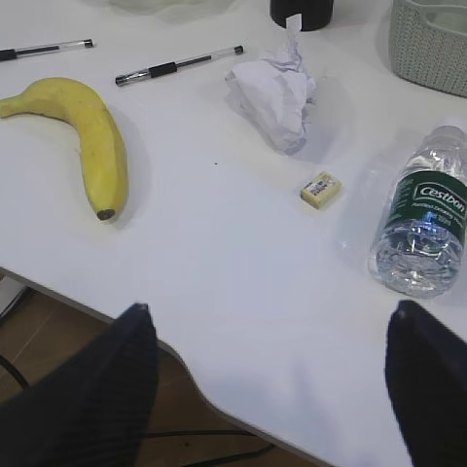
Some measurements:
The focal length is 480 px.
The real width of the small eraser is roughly 0.024 m.
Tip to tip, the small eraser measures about 0.034 m.
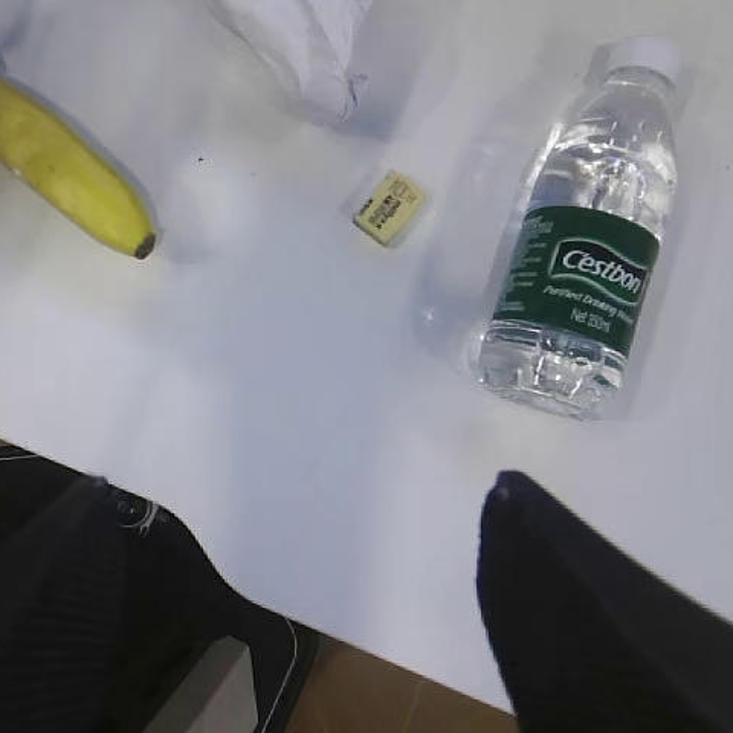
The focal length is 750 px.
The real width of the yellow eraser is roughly 0.022 m.
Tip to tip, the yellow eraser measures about 0.034 m.
